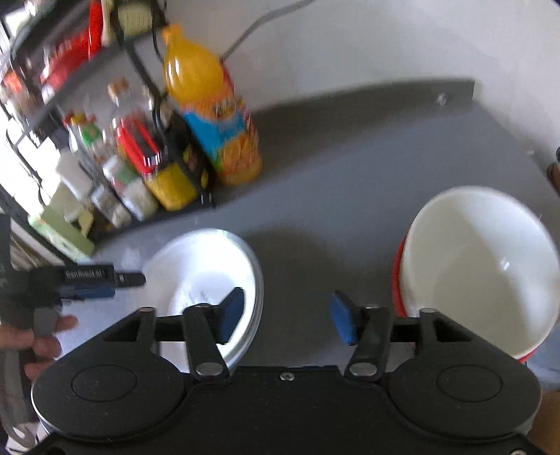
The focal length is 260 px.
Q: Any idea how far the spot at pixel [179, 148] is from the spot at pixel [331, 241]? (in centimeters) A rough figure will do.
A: approx 27 cm
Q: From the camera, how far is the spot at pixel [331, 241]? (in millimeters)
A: The spot at pixel [331, 241] sits about 331 mm away.
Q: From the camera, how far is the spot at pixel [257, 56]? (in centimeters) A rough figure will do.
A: Maybe 41 cm.
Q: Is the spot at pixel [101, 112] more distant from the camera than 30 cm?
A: Yes
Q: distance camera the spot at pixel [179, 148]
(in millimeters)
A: Estimated at 369 mm.
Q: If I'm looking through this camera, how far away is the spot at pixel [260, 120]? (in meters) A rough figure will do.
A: About 0.51 m.
